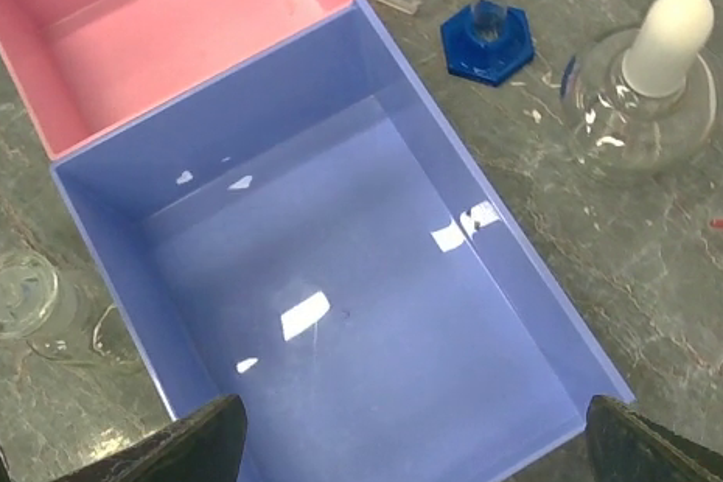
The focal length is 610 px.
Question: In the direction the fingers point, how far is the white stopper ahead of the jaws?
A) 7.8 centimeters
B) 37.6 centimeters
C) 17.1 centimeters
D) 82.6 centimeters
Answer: C

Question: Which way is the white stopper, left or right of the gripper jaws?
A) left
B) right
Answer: B

